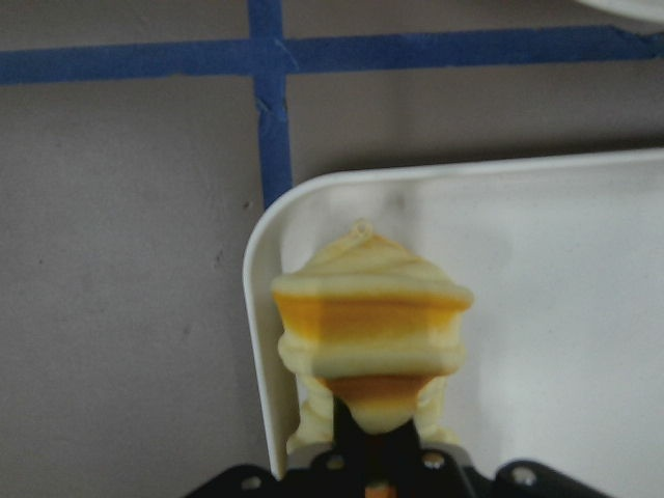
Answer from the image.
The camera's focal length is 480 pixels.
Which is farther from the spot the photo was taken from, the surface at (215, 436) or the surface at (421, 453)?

The surface at (215, 436), it's more distant.

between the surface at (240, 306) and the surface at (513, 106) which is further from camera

Farther: the surface at (240, 306)

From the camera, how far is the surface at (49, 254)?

It's 16.9 cm away.

